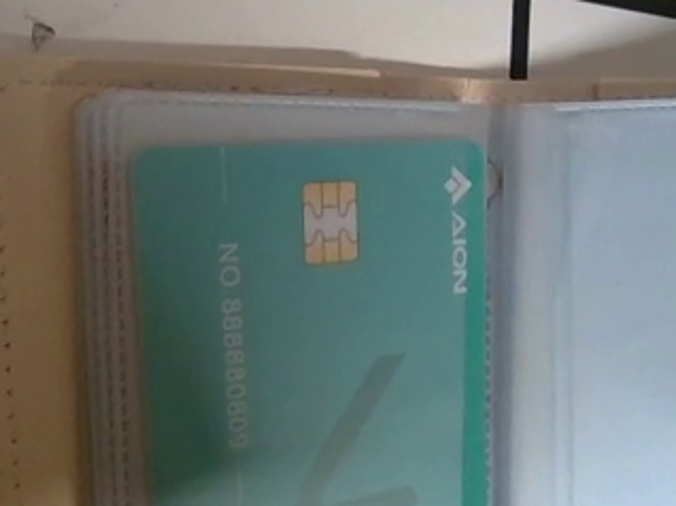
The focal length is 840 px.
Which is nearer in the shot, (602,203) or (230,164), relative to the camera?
(230,164)

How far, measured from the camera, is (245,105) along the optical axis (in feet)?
0.369

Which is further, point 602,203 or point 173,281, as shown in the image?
point 602,203

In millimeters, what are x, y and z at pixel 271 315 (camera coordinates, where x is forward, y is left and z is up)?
(112, 9, -8)

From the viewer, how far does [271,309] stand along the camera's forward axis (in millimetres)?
112

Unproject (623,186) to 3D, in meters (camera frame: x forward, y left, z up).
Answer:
(0.138, -0.045, 0.011)

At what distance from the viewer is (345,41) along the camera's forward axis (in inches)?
5.01

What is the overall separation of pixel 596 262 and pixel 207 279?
6.6 cm

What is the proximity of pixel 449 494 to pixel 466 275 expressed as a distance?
0.034 meters

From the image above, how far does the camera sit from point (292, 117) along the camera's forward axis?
114 mm

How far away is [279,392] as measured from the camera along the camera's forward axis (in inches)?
4.46

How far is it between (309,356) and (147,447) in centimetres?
2.5

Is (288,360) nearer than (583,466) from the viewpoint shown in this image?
Yes

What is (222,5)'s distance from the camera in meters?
0.116

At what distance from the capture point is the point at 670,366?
0.471 feet

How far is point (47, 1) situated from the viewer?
104 mm

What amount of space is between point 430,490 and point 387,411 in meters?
0.016

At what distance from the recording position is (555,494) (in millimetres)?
142

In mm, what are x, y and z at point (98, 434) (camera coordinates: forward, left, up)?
(105, 31, -23)

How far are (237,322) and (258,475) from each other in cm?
2.1
